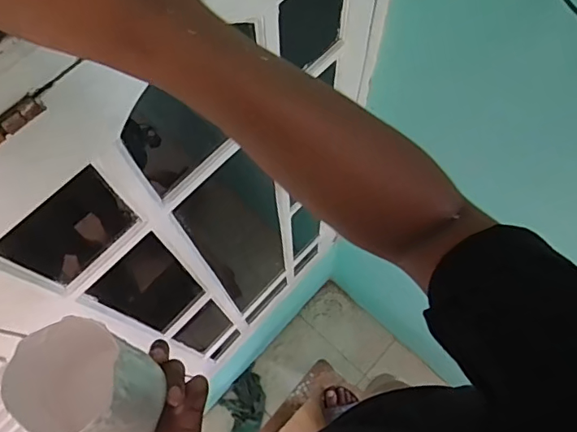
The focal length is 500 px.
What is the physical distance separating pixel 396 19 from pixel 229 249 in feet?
4.640

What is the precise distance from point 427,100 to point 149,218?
0.507 metres

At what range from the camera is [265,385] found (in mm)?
2193

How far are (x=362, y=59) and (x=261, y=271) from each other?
1382 mm

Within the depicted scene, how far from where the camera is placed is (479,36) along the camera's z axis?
0.642 meters

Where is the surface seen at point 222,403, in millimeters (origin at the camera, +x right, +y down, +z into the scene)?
(-281, 798, 2138)

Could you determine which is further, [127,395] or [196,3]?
[127,395]

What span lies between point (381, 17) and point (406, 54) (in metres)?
0.085

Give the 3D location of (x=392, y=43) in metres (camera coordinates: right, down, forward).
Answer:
(0.171, -0.282, 0.801)

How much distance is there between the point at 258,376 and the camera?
2.193 m

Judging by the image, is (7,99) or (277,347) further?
(277,347)

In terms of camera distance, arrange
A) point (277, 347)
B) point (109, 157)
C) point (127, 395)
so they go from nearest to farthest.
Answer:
1. point (127, 395)
2. point (109, 157)
3. point (277, 347)

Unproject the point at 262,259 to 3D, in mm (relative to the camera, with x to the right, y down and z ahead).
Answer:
(-105, 179, 2054)

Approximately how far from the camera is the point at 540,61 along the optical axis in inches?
22.66

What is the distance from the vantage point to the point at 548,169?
2.506 ft

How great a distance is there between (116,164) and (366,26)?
1.441ft

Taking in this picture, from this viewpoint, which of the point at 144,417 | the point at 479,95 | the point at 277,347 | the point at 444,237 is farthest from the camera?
the point at 277,347

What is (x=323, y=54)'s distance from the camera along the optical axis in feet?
2.267

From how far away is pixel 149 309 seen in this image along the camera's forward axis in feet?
5.228

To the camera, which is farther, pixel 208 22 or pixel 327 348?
pixel 327 348

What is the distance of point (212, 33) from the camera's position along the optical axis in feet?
0.721

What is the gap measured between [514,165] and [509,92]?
0.176 meters

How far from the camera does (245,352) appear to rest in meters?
2.178
